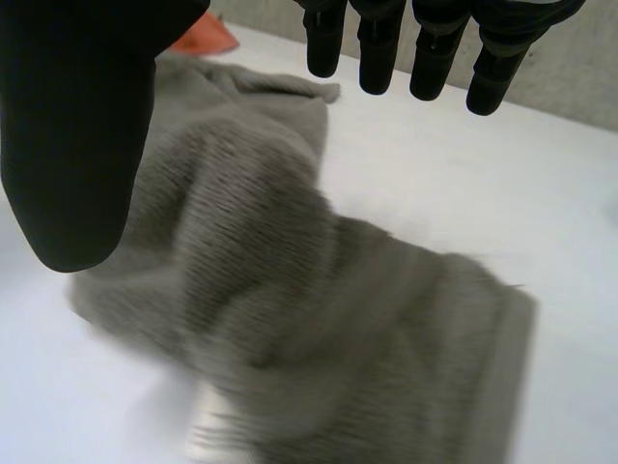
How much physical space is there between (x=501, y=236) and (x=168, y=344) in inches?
10.26

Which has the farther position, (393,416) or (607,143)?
(607,143)

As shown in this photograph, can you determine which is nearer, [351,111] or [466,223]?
[466,223]

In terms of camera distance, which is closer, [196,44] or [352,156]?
[352,156]

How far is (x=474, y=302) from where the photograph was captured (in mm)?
238

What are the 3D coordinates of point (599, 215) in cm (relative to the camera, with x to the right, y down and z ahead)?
(27.7, -1.3, 35.5)

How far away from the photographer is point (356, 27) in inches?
28.56

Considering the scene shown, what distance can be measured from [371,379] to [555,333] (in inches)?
4.97

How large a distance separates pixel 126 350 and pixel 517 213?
0.324 m

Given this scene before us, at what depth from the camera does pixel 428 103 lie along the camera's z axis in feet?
1.810

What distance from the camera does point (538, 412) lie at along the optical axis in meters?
0.192

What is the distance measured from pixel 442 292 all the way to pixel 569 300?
0.300 ft

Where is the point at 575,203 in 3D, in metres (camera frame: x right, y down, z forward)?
(0.263, -0.025, 0.367)

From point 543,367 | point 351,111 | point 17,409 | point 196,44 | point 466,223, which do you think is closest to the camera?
point 17,409

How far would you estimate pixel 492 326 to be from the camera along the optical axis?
22.6cm

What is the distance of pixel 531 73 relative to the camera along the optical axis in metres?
0.620

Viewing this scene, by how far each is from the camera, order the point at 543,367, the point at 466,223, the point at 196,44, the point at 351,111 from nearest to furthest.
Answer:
1. the point at 543,367
2. the point at 466,223
3. the point at 351,111
4. the point at 196,44

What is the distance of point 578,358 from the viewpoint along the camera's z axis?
0.217m

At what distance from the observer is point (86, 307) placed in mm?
194

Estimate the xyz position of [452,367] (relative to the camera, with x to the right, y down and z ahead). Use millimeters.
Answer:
(79, 74, 203)

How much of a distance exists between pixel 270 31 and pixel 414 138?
544mm

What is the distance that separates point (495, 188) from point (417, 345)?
22.6 centimetres

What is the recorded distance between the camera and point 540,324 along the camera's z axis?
232 millimetres
